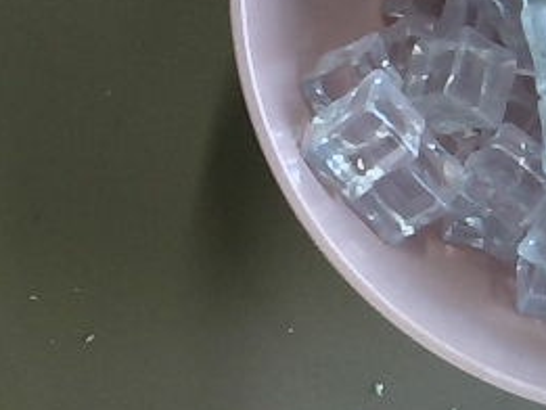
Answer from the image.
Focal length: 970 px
Query: How far does the camera sit from pixel <3, 373>? Measure in metres. Tell me briefly.
Result: Close to 0.336 metres.
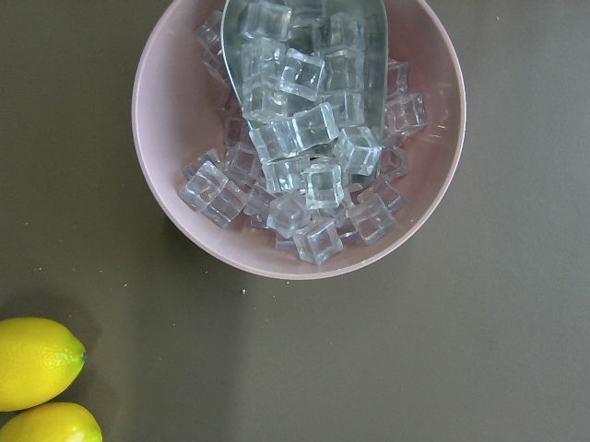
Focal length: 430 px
Query: How far does the camera sit from pixel <349, 108>? Measure in metres. Tell me briefly.
Result: Close to 0.267 metres.
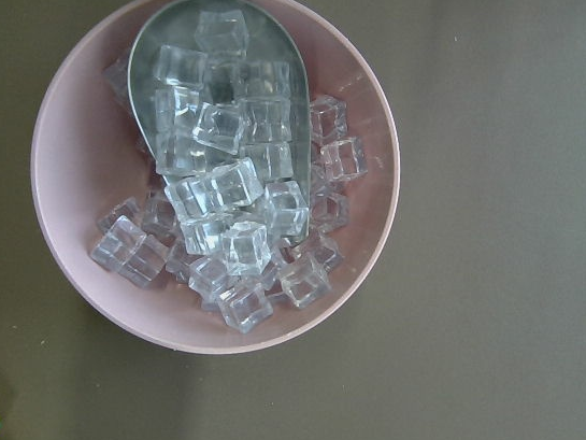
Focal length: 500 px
Query: How far does the camera sit from pixel <15, 369>? Measure in metres. Tell me briefly.
Result: Close to 0.373 metres.
